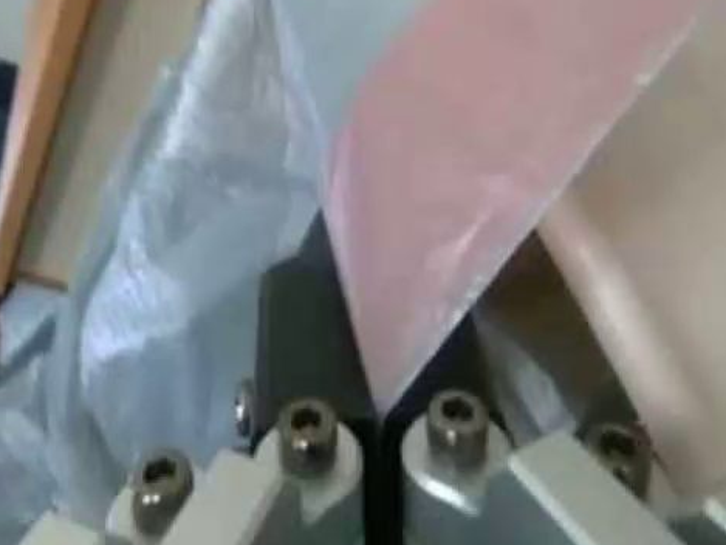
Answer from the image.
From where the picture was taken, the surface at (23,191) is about 43.0cm away.
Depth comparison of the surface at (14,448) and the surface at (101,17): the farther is the surface at (14,448).
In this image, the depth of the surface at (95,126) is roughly 41.3cm.
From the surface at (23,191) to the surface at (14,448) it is 45.6cm.
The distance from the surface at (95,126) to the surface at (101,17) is 6.5cm.
